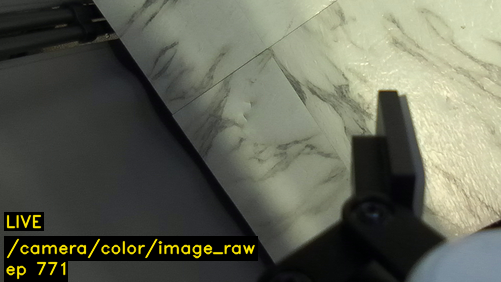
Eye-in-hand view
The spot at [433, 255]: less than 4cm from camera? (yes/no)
No.
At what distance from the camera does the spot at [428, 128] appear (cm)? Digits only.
56.4
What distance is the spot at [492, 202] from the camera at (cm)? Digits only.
56.1
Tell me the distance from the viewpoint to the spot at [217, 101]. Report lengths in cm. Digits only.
65.1
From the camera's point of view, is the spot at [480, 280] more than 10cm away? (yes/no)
No.
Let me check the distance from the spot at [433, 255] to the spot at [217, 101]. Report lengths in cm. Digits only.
58.4
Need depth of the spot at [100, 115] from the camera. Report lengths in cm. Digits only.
61.6
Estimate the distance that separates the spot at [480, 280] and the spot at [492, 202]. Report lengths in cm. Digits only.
55.2
